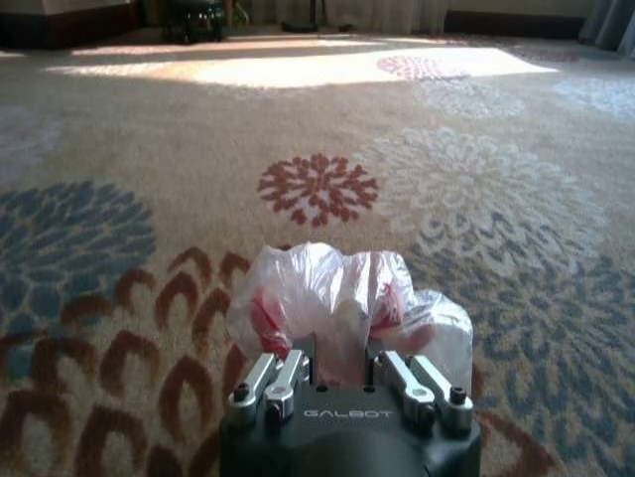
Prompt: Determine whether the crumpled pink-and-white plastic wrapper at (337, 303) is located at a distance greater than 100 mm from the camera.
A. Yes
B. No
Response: A

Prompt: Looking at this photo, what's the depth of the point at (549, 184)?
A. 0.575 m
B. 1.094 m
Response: A

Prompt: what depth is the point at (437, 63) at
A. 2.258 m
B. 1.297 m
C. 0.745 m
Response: B

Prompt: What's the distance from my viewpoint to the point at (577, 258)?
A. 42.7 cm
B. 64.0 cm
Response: A

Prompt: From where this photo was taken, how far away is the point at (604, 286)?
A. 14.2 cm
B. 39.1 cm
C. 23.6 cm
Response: B

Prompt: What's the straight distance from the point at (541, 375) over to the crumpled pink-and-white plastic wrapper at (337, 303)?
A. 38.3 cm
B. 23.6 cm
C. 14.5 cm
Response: B

